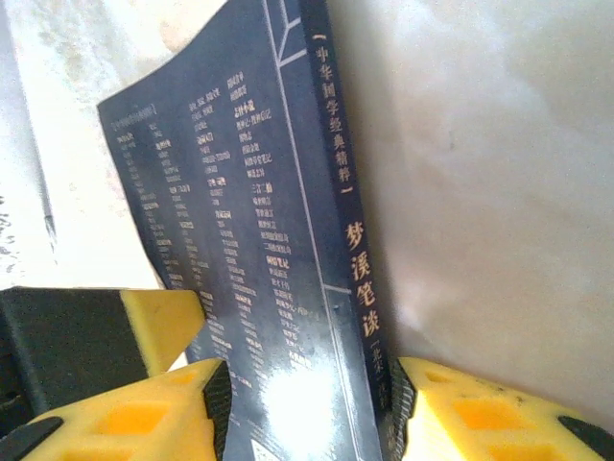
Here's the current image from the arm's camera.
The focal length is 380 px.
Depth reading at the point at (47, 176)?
~38.5 cm
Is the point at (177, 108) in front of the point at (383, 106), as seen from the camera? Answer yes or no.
no
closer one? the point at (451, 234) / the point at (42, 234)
the point at (451, 234)
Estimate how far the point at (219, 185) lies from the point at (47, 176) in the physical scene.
~36.0 cm
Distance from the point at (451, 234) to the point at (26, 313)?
~12.9 cm
